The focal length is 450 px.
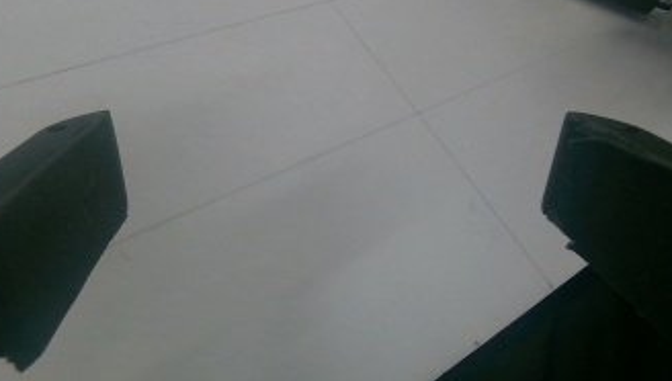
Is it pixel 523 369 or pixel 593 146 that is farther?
pixel 523 369

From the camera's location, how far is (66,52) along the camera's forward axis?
207 mm

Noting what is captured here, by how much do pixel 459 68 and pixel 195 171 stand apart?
0.167 m

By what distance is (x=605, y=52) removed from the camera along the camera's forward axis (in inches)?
12.13

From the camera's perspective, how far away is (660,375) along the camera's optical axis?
205 millimetres

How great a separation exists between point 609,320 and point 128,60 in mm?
259

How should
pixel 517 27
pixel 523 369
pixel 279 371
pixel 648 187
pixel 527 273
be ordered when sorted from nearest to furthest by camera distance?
pixel 648 187 < pixel 279 371 < pixel 523 369 < pixel 527 273 < pixel 517 27

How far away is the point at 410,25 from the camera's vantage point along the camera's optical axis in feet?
0.902

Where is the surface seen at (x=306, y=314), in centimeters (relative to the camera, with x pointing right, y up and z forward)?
(-1.2, -5.0, 18.1)

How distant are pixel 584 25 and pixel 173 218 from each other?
30.4 cm

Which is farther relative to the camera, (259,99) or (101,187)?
(259,99)

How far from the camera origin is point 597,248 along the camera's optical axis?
8.3cm

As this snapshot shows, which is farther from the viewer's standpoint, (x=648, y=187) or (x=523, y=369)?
(x=523, y=369)

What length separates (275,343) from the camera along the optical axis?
6.79 inches

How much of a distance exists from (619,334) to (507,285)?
53mm

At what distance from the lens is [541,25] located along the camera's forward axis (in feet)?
1.001

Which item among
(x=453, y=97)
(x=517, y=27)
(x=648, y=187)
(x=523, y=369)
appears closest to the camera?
(x=648, y=187)

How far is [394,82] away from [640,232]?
0.188 metres

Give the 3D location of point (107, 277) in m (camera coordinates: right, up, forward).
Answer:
(-0.088, -0.034, 0.167)

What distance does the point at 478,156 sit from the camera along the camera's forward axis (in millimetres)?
240

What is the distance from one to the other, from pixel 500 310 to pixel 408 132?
0.315 ft

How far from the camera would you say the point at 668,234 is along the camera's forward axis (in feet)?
0.230

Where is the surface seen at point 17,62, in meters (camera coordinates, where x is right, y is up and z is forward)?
(-0.151, 0.061, 0.197)
